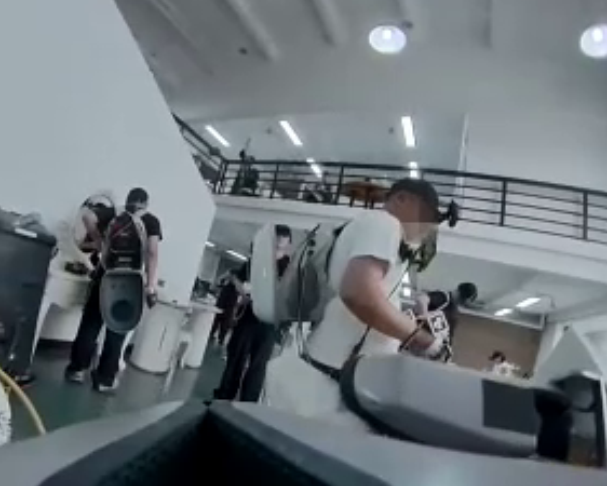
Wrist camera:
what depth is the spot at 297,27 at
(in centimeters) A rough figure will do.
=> Estimated at 597 centimeters.
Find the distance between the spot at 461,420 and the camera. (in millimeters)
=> 108 millimeters, roughly.
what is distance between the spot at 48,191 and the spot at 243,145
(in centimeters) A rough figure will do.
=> Close to 734 centimeters.
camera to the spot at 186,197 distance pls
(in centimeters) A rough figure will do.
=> Roughly 359 centimeters.
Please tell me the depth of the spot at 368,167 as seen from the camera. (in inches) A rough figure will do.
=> Around 229 inches.
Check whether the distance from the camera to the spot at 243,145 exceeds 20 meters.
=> nope
